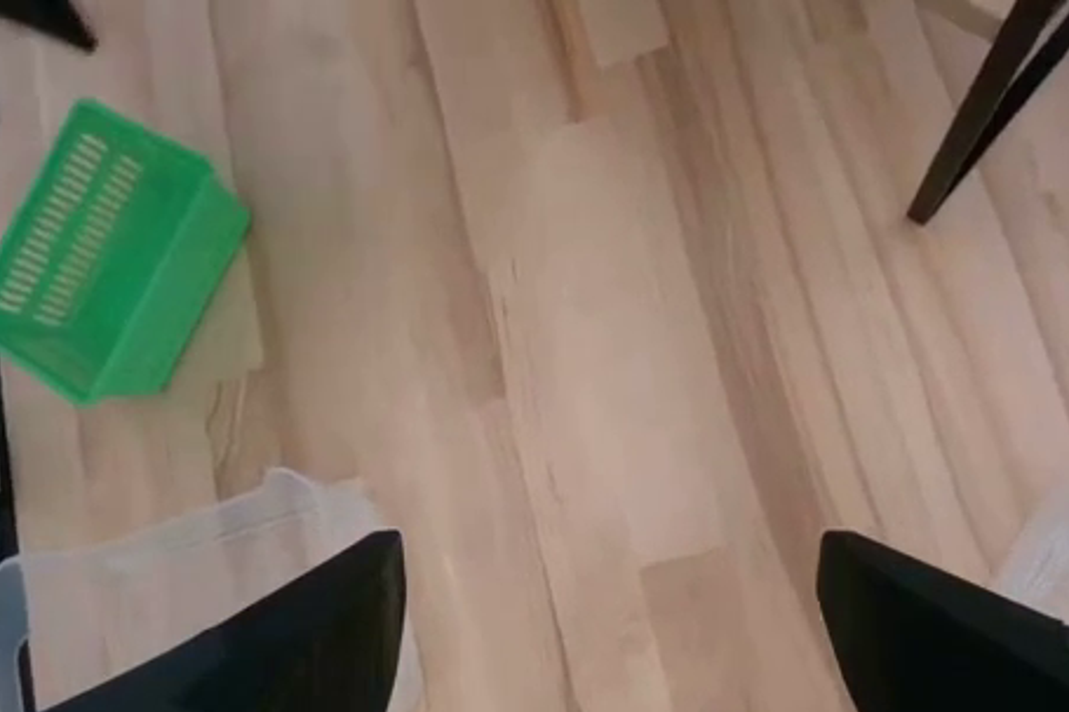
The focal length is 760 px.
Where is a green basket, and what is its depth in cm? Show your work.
Location: (99, 280)
Edge pixels: (47, 382), (173, 143)
Span in the image = sqrt((173 - 47)**2 + (382 - 143)**2) = 270 px
True span ~ 16.1 cm
Depth = focal length * true span / span in the image = 760 * 16.1 / 270 = 45.3 cm
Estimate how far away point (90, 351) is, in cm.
48.5
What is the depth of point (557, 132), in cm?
42.3
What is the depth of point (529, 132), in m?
0.43
